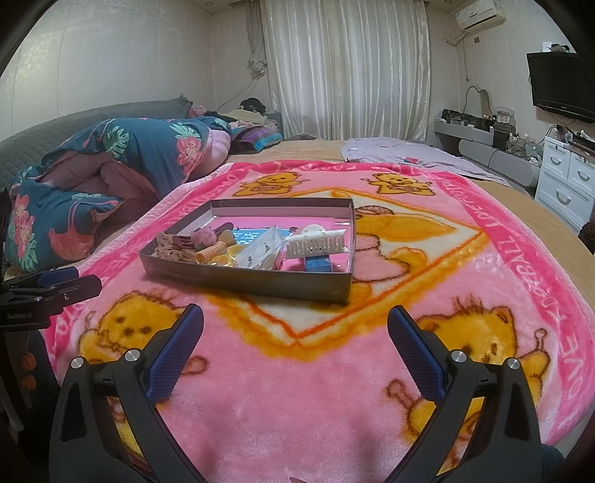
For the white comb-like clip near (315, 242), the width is 6.5 cm.
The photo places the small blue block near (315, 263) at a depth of 25.3 cm.
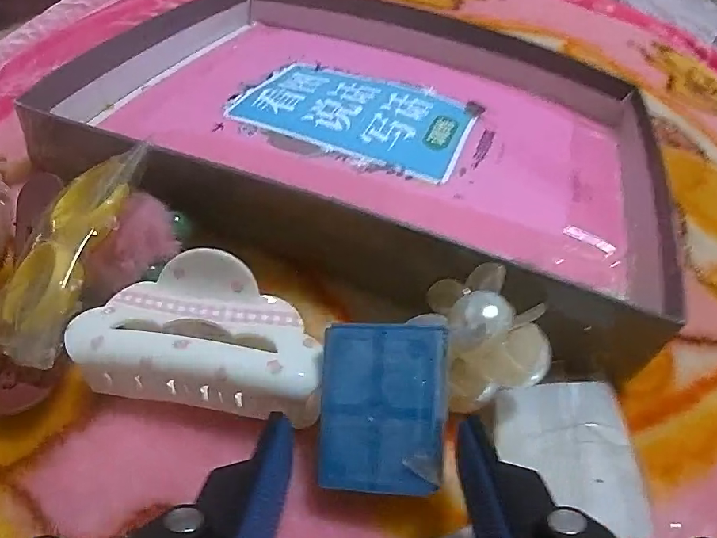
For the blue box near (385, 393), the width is 3.0 cm.
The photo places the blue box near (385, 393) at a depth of 11.5 cm.
